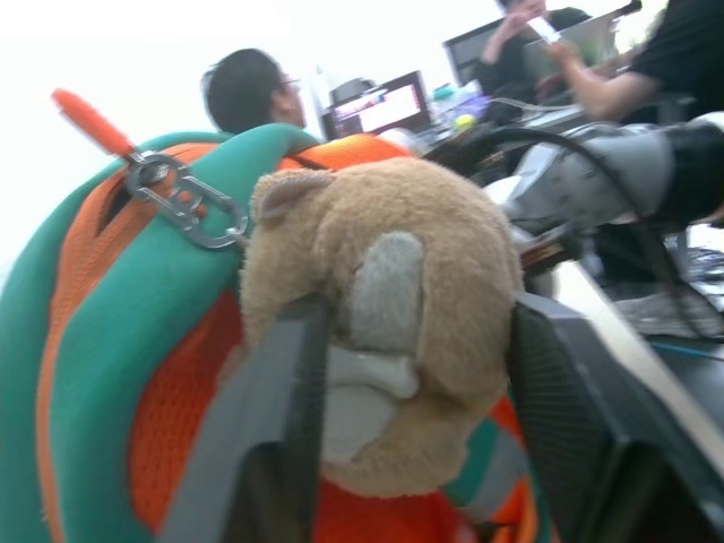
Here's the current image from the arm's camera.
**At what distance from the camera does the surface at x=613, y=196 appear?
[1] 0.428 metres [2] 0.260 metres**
2

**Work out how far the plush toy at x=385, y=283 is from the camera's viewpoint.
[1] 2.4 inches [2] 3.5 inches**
2

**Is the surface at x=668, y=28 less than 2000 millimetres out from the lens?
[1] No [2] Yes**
2

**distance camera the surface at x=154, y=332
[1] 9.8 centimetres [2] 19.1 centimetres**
1

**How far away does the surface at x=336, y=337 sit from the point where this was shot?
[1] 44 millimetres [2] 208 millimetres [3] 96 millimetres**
3

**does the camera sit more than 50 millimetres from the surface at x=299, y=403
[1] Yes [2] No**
1

